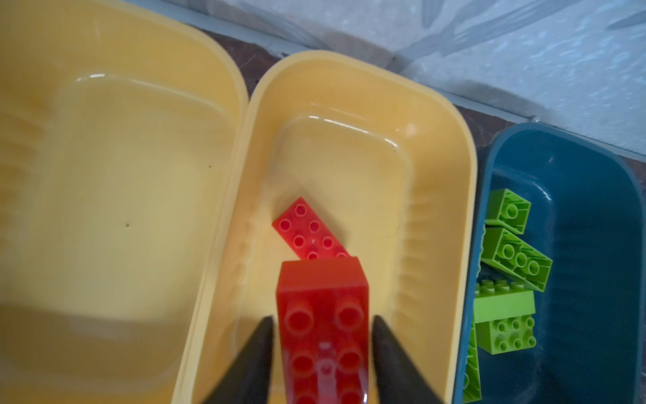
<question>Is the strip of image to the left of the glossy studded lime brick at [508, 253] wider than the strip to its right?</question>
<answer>Yes.</answer>
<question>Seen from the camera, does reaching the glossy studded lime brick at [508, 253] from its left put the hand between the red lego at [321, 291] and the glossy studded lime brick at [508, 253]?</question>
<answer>Yes.</answer>
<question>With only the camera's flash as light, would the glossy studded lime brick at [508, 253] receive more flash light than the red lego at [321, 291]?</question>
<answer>No.</answer>
